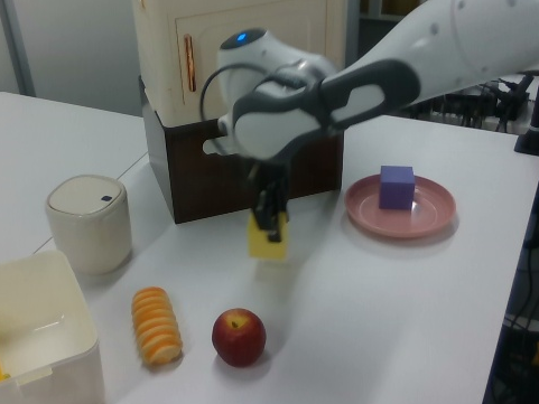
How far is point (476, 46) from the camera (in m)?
0.689
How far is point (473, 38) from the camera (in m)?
0.687
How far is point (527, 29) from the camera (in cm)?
65.4
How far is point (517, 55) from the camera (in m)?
0.676
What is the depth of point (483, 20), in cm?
67.6
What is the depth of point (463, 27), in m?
0.692
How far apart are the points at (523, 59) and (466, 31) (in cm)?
6.2
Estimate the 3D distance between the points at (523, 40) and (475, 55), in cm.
4.8
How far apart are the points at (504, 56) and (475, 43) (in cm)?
3.1
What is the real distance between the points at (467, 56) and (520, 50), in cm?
5.0
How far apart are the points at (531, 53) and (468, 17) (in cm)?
6.9
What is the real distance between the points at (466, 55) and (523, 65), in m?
0.056
